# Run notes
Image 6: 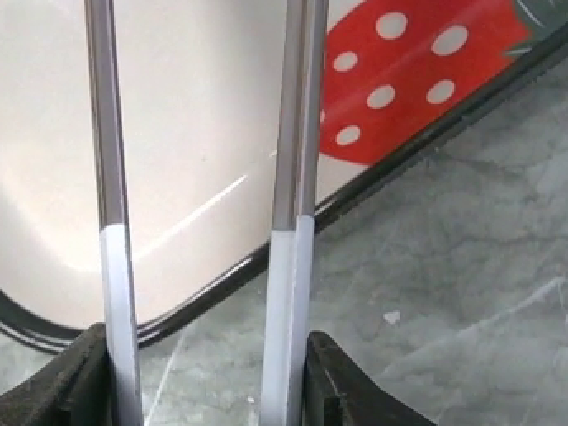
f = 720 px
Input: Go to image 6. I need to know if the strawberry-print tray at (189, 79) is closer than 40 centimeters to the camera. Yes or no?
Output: Yes.
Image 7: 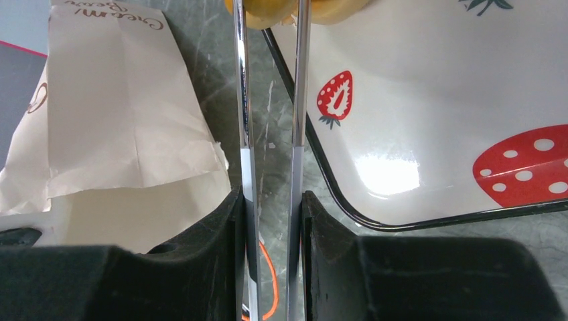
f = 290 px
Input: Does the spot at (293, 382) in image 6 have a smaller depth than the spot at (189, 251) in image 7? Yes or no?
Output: No.
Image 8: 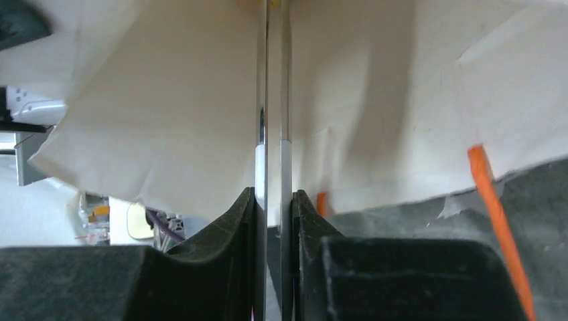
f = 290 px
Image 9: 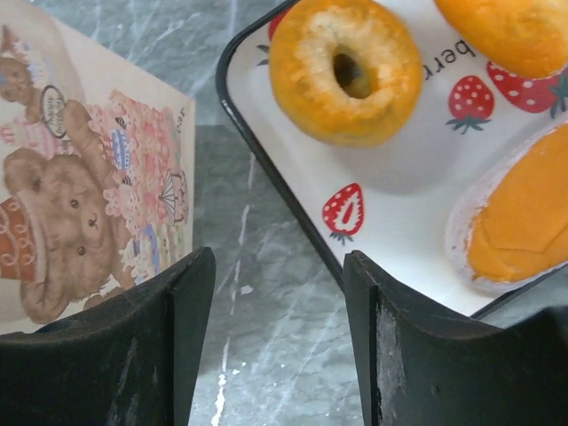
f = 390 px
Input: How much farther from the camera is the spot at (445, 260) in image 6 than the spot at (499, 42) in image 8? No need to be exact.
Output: 5 centimeters.
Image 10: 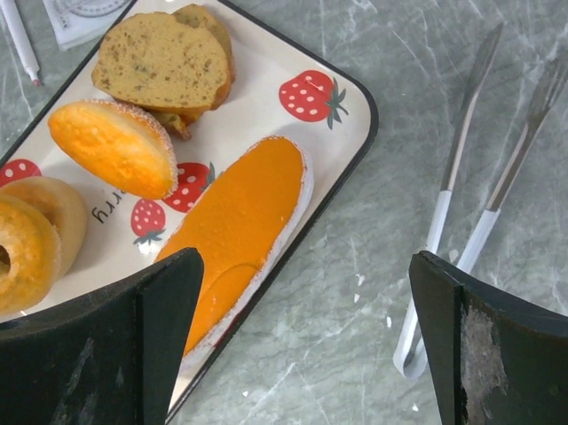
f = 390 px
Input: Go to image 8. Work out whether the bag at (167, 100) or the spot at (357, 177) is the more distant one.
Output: The spot at (357, 177).
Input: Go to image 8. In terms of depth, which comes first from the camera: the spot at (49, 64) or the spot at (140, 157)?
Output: The spot at (49, 64).
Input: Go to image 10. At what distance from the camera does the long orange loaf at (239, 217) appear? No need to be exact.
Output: Approximately 29 centimeters.
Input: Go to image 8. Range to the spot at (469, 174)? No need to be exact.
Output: Approximately 16 centimeters.
